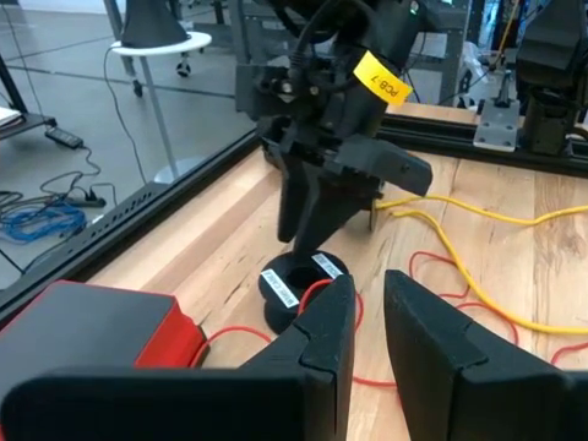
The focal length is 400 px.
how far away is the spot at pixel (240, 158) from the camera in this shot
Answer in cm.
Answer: Approx. 53 cm
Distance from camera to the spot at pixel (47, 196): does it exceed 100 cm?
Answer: Yep
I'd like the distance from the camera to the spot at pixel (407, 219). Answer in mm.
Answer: Approx. 402 mm
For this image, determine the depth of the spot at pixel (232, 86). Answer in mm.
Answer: Approx. 3105 mm
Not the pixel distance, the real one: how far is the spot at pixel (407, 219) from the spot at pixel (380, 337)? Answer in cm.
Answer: Approx. 15 cm
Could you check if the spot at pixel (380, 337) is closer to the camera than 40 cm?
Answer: Yep
